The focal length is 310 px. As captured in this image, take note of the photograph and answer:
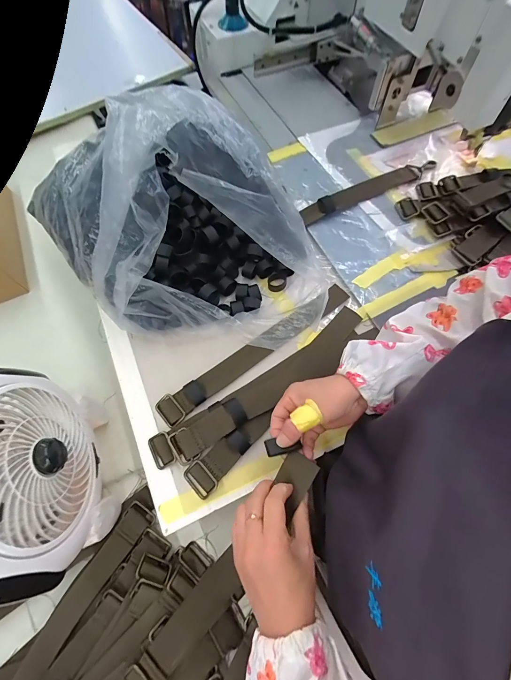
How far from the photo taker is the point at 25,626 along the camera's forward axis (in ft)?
1.342

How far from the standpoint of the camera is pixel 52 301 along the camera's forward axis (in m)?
0.627

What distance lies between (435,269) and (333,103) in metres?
0.487

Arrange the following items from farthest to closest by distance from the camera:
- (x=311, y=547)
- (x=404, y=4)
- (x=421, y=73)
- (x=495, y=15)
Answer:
1. (x=421, y=73)
2. (x=404, y=4)
3. (x=495, y=15)
4. (x=311, y=547)

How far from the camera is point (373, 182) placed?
583 mm

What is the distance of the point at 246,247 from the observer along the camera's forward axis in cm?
49.4

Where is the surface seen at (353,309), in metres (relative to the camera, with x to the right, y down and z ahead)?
(0.153, -0.048, 0.482)

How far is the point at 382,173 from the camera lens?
601 mm

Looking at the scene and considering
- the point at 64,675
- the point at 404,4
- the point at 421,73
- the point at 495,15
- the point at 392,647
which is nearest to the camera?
the point at 392,647

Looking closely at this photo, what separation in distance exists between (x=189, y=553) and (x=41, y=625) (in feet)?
0.698

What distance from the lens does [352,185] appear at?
0.576m

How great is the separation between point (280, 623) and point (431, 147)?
31.73 inches

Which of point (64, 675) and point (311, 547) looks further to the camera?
point (64, 675)

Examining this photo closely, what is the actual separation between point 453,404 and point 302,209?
0.463 meters

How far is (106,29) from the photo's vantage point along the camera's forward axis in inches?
37.71

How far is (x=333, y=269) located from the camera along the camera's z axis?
513 mm

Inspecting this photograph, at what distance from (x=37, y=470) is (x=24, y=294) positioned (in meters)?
0.427

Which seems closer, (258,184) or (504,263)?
(504,263)

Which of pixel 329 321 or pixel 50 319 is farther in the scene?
pixel 50 319

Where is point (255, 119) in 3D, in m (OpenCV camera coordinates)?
(-0.001, -0.482, 0.673)

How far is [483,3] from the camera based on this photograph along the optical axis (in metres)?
0.449

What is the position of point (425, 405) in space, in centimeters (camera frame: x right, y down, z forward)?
(12.2, 4.7, 22.2)

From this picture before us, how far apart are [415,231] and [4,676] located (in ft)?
2.794
